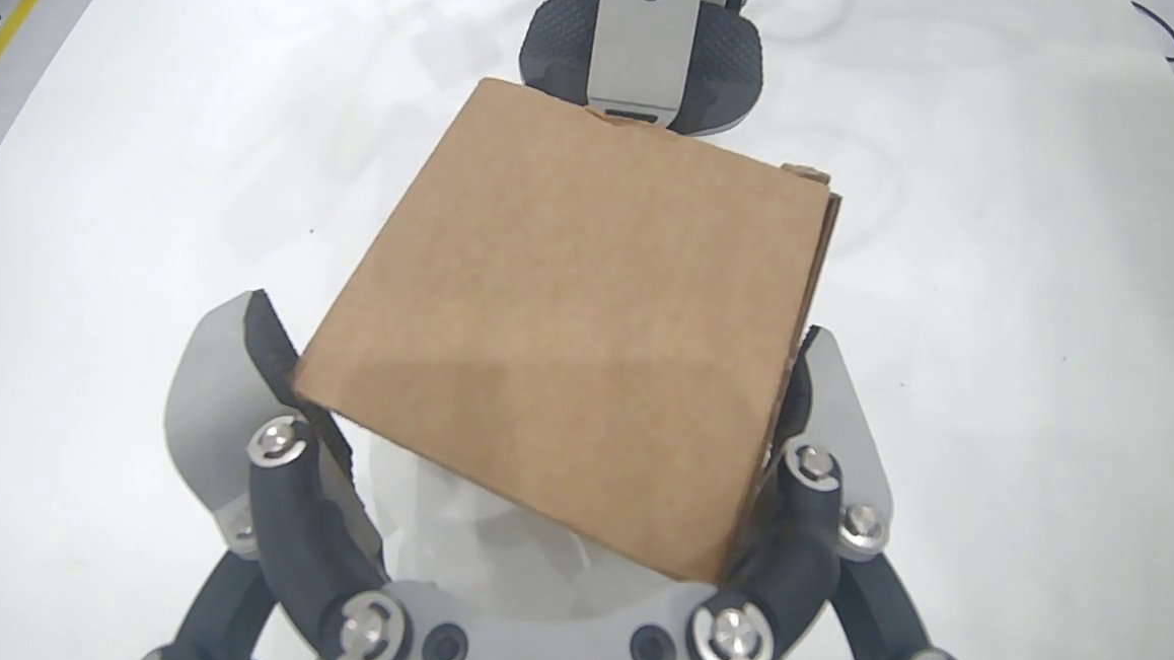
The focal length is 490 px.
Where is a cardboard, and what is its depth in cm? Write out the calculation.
Position in the image: (573, 315)
Edges: (395, 211), (781, 392)
Span in pixels = √((781 − 395)² + (392 − 211)²) = 426 px
True span ≈ 8.6 cm
Distance = focal length × true span / span in pixels = 490 × 8.6 / 426 = 9.9 cm
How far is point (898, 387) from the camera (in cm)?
16.0
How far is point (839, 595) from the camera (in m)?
0.077
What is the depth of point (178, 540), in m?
0.152
